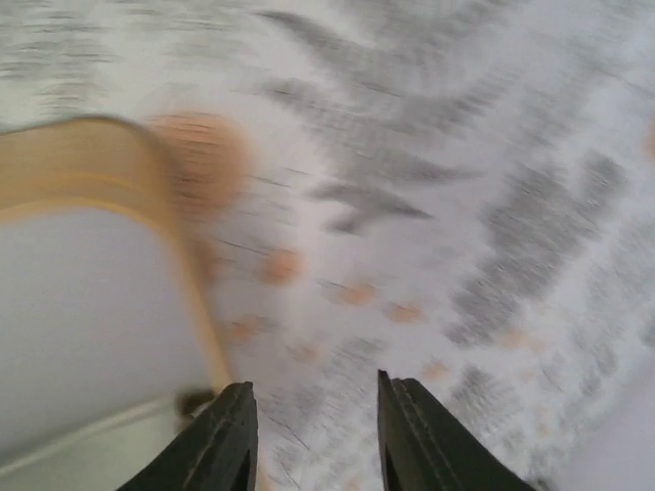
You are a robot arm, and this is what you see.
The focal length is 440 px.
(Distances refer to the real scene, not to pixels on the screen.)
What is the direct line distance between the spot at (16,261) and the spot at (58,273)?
1.3 cm
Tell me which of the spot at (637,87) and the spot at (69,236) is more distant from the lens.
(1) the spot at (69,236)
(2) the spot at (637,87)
2
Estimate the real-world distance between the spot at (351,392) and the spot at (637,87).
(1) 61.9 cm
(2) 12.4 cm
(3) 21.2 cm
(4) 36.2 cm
3
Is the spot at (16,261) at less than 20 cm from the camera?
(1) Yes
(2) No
1
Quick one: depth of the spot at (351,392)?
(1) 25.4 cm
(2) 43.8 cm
1
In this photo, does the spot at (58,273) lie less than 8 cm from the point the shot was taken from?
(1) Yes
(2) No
2
